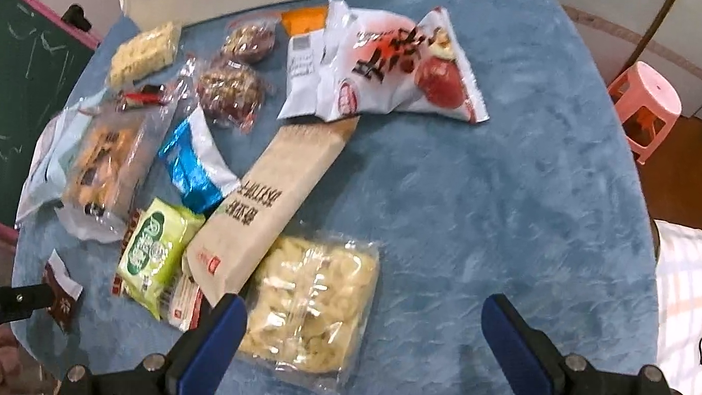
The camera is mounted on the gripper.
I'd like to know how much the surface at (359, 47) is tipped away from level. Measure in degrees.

17

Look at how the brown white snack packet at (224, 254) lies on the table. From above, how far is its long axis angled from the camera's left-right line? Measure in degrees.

58

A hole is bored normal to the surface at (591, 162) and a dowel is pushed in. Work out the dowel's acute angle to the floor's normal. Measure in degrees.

0

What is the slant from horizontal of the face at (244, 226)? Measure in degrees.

26

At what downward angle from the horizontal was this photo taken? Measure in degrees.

67

